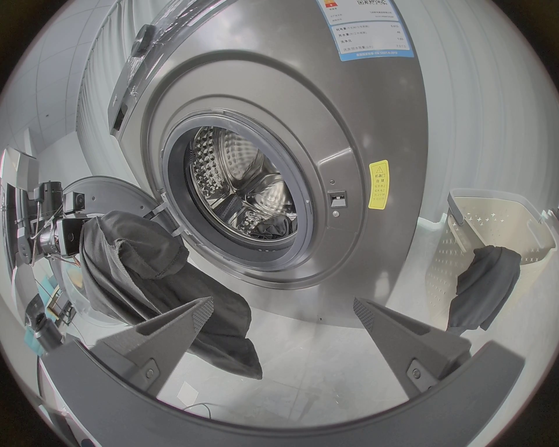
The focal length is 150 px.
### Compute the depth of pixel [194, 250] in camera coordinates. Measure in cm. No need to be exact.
42

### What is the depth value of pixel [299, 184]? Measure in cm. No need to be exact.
18

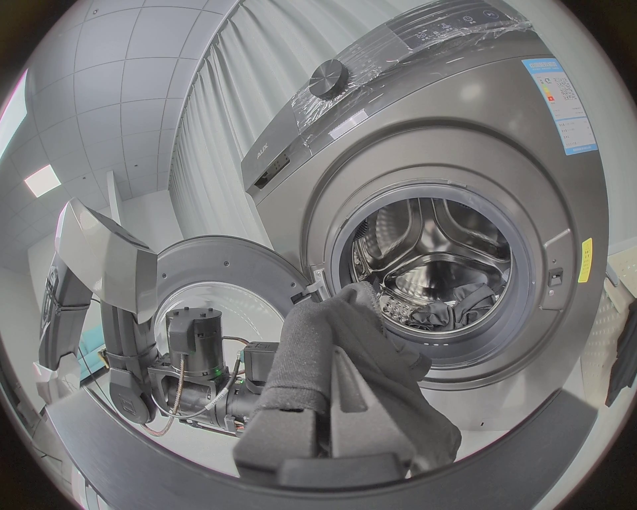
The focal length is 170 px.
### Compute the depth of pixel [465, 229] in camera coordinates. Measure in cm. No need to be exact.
37

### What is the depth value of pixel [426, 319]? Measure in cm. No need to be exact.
38

